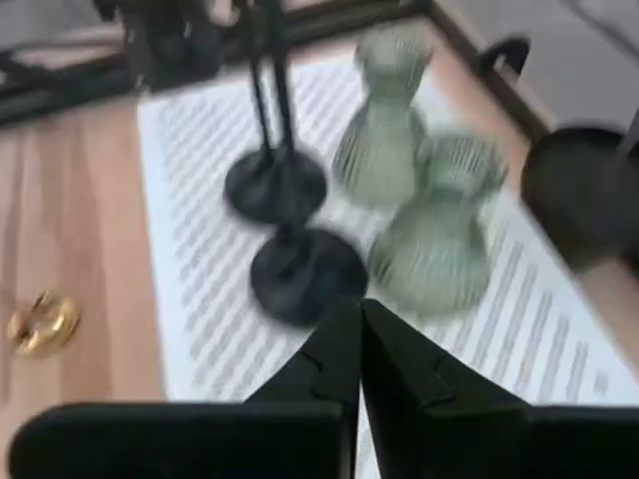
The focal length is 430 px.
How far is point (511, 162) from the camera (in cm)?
47.7
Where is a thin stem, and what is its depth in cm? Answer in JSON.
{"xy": [621, 157], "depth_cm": 33.6}
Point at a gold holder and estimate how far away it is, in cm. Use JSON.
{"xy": [41, 327], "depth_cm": 40.1}
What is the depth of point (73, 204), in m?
0.493
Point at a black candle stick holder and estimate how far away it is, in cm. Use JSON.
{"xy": [308, 268], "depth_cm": 23.0}
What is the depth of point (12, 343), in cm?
40.5
